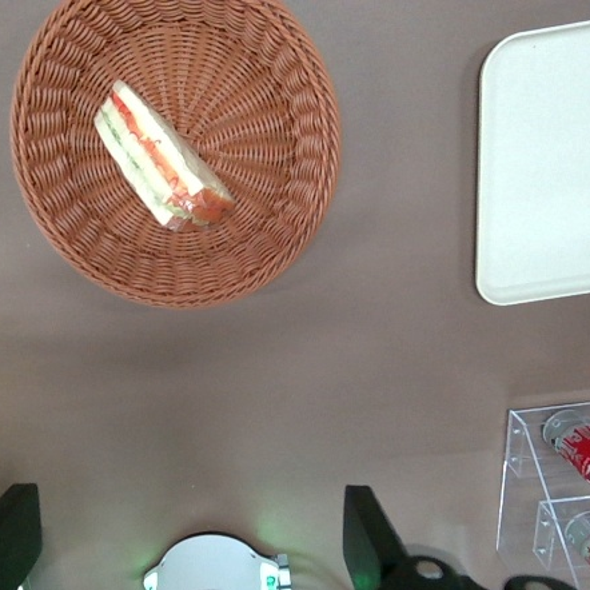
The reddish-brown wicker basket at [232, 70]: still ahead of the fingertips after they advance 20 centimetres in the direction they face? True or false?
true

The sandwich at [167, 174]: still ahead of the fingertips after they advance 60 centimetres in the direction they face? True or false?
false

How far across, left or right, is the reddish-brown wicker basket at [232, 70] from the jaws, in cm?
1.3 right

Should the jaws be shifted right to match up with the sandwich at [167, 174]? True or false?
false

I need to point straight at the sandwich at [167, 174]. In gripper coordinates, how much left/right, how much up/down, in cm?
4.0 left and 13.1 up

